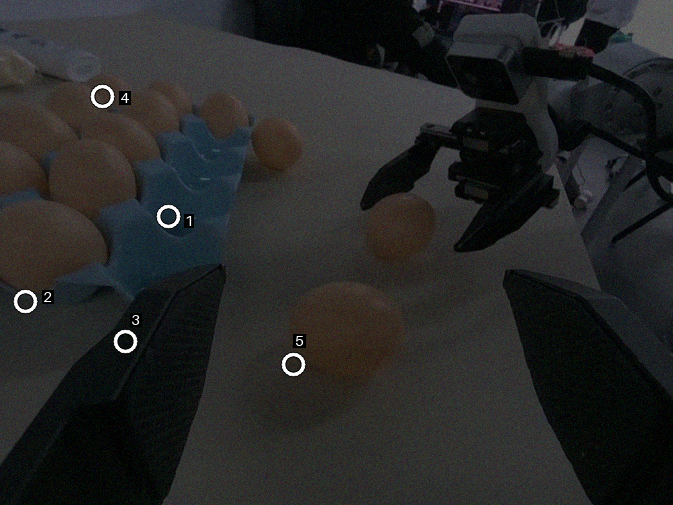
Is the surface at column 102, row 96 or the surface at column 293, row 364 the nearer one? surface at column 293, row 364
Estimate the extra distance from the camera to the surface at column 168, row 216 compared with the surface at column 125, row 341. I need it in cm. 16.3
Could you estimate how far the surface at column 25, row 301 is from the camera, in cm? 18.9
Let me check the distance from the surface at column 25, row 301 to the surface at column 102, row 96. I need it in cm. 17.9
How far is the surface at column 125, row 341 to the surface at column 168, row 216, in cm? 17.6
